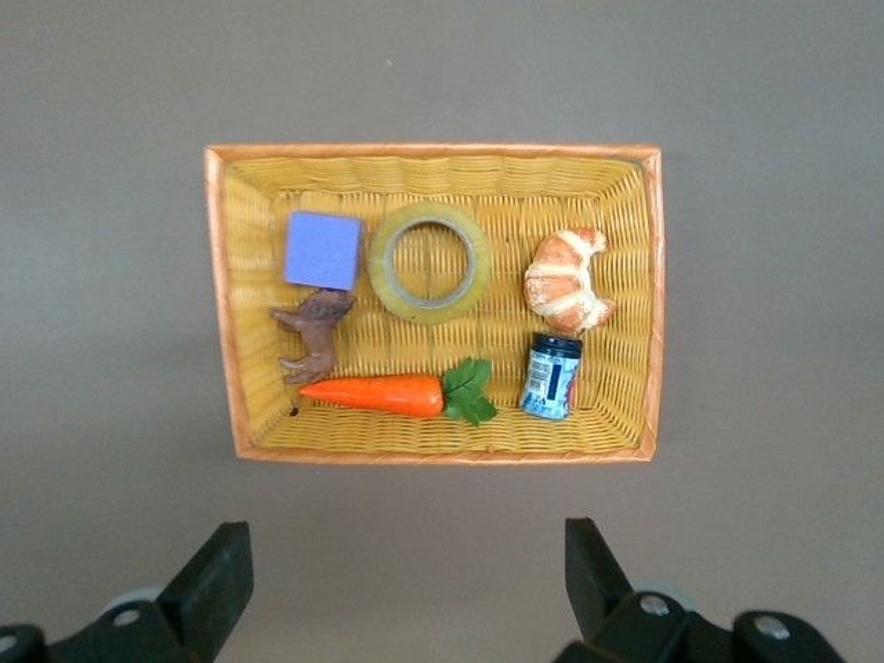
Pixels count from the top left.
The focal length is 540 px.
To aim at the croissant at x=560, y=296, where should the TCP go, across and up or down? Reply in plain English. That's 11.9 cm to the right and 5.6 cm up.
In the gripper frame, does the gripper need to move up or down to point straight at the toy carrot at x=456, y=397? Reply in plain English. To aim directly at the toy carrot at x=456, y=397, the end effector must shift, in its own frame, down.
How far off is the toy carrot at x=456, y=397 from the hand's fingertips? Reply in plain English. Distance is 35.8 cm.
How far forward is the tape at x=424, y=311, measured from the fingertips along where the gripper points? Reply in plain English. 33.3 cm in the pointing direction.
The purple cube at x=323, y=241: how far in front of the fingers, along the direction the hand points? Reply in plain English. 31.4 cm ahead.
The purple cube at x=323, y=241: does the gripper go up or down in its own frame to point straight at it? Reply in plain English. For pointing at the purple cube at x=323, y=241, the required vertical shift in the gripper's own frame is up.
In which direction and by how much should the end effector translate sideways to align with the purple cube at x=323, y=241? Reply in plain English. Around 9.1 cm to the left.
